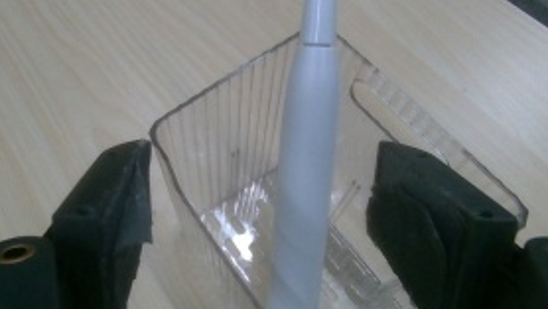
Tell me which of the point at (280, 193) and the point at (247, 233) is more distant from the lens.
The point at (247, 233).
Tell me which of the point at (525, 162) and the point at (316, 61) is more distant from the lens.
The point at (525, 162).
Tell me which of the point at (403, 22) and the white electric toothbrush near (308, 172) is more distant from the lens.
The point at (403, 22).
